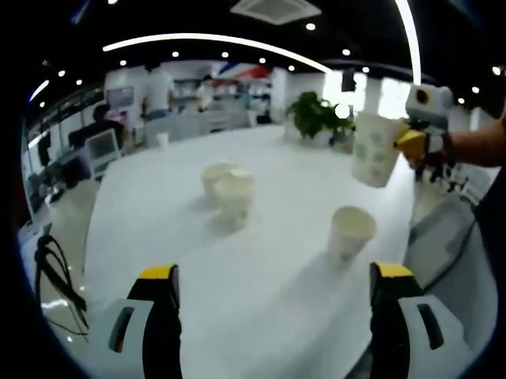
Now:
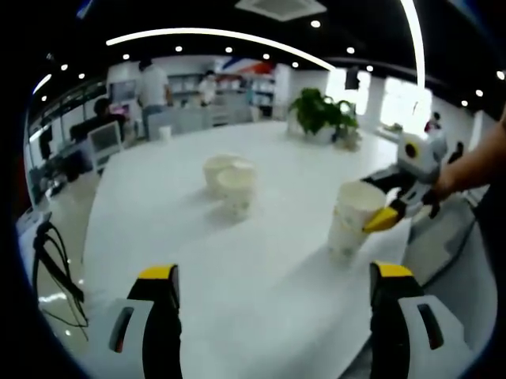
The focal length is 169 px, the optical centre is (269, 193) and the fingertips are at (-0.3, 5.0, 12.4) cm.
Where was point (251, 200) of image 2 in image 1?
[249, 208]
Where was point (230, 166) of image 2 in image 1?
[228, 174]
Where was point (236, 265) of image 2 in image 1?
[236, 274]
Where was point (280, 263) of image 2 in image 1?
[279, 271]
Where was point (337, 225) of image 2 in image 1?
[335, 231]
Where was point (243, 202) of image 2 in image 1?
[241, 211]
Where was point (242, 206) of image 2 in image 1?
[240, 215]
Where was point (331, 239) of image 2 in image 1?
[330, 245]
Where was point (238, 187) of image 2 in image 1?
[235, 196]
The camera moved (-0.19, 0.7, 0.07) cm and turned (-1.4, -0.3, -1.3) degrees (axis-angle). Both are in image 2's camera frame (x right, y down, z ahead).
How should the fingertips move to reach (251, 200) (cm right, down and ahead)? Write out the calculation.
Same point in image 1: (249, 208)
Lens distortion: small
Without the rotation = (249, 208) rotated by (1.4, 0.3, 1.3) degrees = (250, 203)
Disparity in y = 203 - 200 = 3 px, too small to triangulate
Depth ~ 31.7 cm
Right of the camera = (x - centre x) * depth / focal length = (251 - 269) * 31.7 / 169 = -3.4 cm
Down from the camera = (y - centre y) * depth / focal length = (200 - 193) * 31.7 / 169 = 1.3 cm
Offset = (right, down, depth) - fingertips = (-3.4, 1.3, 31.7) - (-0.3, 5.0, 12.4) = (-3.1, -3.7, 19.3) cm
Would the fingertips close on that exact spot? no
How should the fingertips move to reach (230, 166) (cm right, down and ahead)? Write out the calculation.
Same point in image 1: (228, 174)
Lens distortion: small
Without the rotation = (228, 174) rotated by (1.4, 0.3, 1.3) degrees = (229, 169)
Disparity in y = 169 - 166 = 3 px, too small to triangulate
Depth ~ 34.5 cm
Right of the camera ~ -8.2 cm
Down from the camera ~ -5.8 cm
Offset = (right, down, depth) - fingertips = (-8.2, -5.8, 34.5) - (-0.3, 5.0, 12.4) = (-7.9, -10.8, 22.1) cm
Would the fingertips close on that exact spot? no
